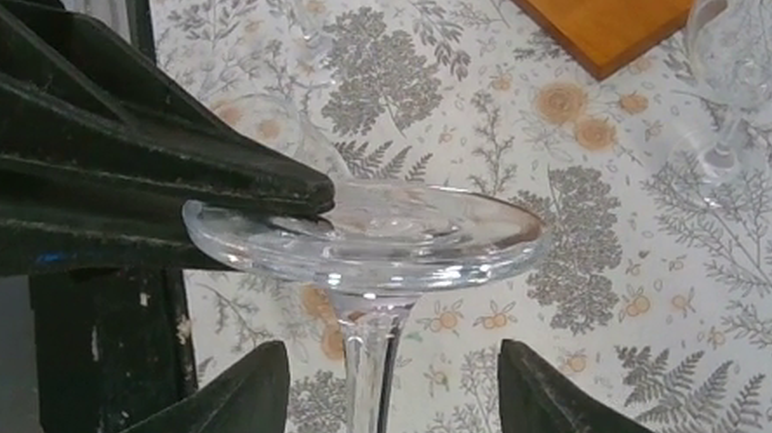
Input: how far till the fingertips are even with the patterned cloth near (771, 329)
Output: 16.9 cm
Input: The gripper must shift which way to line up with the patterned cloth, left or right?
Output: right
